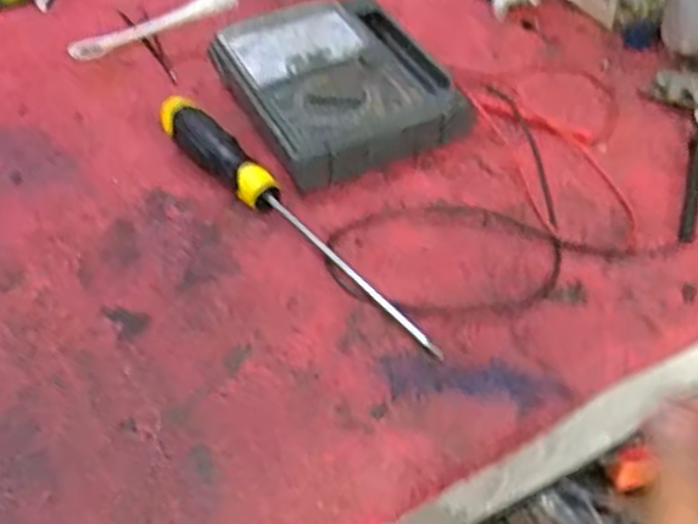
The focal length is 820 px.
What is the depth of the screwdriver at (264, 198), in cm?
46.5
